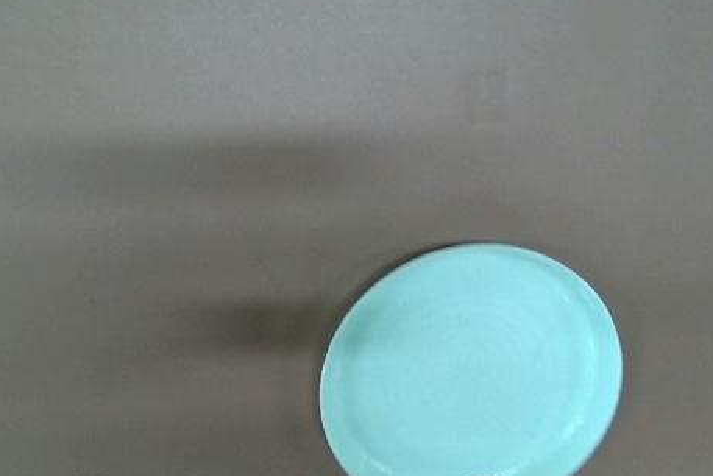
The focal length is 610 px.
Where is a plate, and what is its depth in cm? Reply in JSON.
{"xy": [475, 361], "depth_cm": 37.4}
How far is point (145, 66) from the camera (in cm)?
31.1
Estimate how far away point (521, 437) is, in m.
0.39
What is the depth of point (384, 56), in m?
0.32
